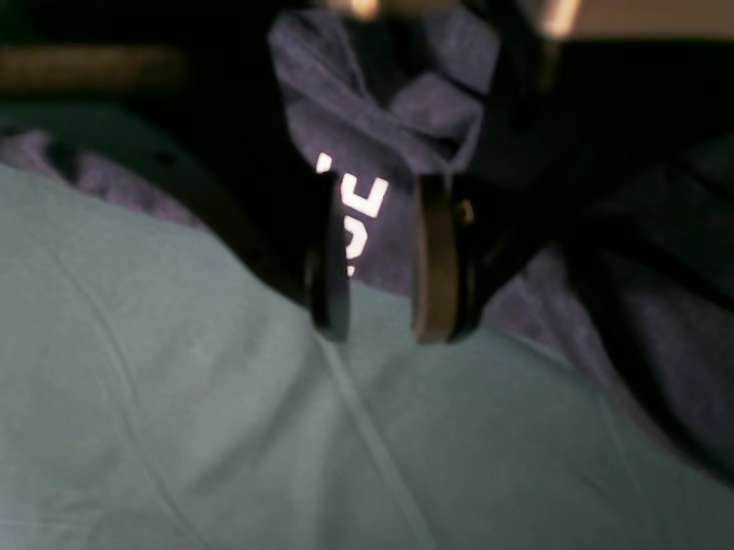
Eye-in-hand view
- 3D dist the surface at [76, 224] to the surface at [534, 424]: 11.3 in
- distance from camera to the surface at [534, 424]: 9.6 in
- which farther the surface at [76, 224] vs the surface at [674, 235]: The surface at [76, 224]
